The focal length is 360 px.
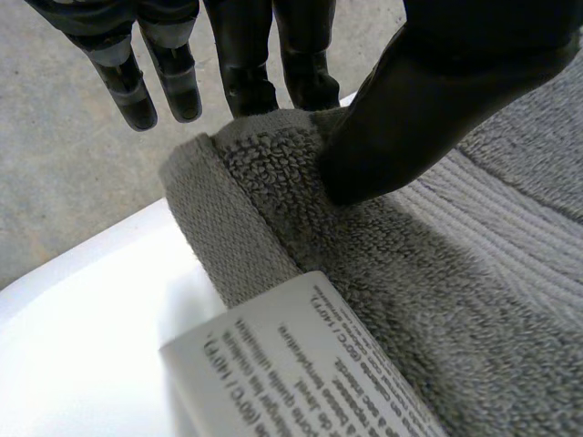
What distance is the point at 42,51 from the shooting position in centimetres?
43.6

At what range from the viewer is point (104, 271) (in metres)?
0.38

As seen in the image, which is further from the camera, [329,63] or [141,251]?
[329,63]

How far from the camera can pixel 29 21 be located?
424mm

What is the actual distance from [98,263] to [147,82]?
25.8 centimetres

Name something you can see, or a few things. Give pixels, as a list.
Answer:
- white care label (301, 365)
- terry cloth (474, 300)

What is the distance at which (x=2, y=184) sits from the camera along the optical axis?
1.488ft

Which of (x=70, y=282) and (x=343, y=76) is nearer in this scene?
(x=70, y=282)

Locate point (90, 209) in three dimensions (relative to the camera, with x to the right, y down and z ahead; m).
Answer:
(-0.286, -0.017, 0.504)

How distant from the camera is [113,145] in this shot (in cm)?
49.6

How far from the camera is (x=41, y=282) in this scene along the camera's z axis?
0.43m

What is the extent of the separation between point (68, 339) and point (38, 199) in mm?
275

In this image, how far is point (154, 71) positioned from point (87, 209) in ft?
0.71

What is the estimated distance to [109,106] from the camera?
482 millimetres

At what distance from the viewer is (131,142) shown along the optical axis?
0.51 m

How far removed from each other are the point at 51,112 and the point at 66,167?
0.07m

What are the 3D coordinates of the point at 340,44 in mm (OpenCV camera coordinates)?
(81, -301, 603)

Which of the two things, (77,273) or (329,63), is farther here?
(329,63)
